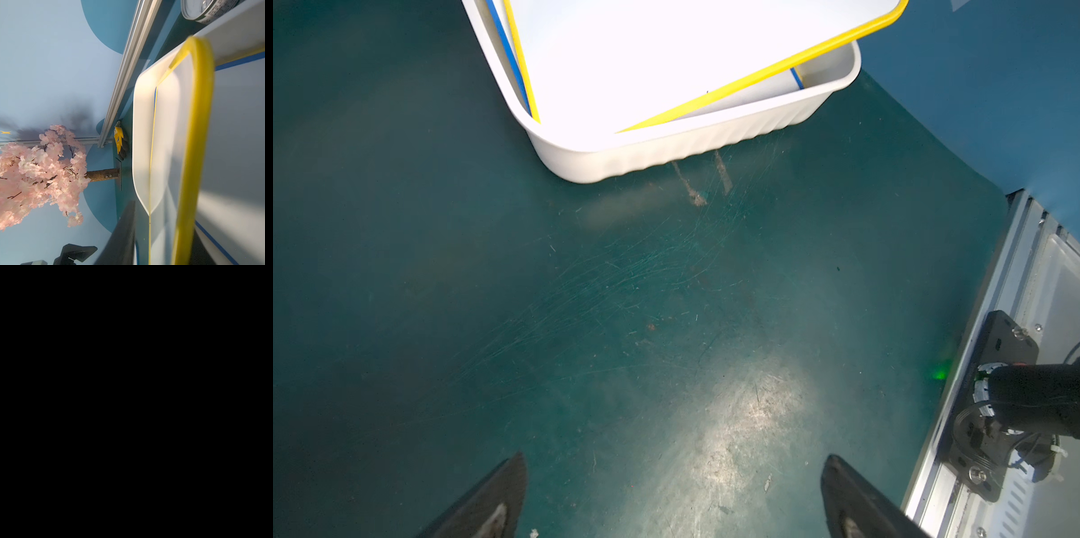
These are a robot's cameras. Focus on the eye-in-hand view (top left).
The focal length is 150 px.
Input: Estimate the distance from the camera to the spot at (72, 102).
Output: 60.1 centimeters.
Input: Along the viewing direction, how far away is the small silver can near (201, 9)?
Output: 14.3 centimeters.
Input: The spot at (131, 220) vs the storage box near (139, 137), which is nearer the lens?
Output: The spot at (131, 220).
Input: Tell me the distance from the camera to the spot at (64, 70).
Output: 44.1 centimeters.
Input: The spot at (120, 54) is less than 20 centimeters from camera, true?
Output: No.
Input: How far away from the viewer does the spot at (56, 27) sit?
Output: 32.2 centimeters.
